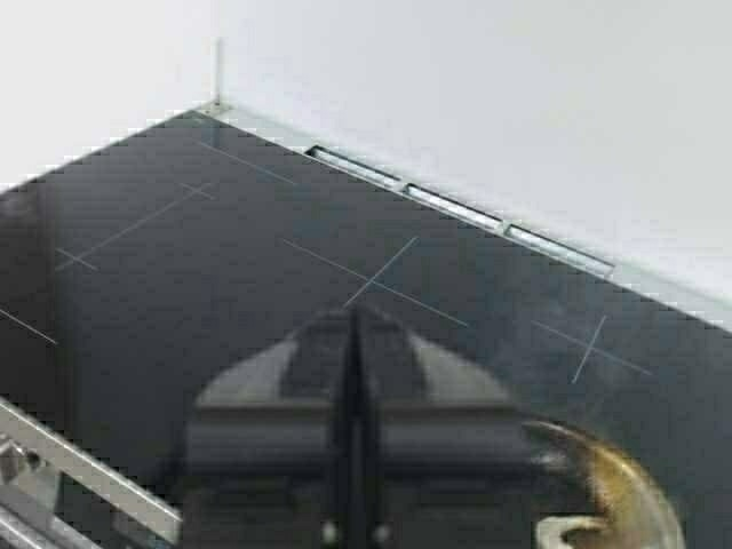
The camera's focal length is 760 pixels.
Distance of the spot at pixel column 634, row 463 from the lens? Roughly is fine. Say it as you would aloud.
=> Sixty centimetres
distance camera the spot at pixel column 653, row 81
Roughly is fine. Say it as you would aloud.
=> Seventy-seven centimetres
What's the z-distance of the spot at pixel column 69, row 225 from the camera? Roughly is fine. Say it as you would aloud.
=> Seventy-six centimetres
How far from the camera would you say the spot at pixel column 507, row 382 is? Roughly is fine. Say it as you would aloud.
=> Sixty-nine centimetres
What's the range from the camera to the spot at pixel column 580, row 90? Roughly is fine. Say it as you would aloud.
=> Eighty-one centimetres
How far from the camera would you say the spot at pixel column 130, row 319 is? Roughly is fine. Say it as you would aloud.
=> Sixty-six centimetres
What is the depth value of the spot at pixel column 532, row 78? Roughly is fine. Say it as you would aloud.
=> Eighty-three centimetres
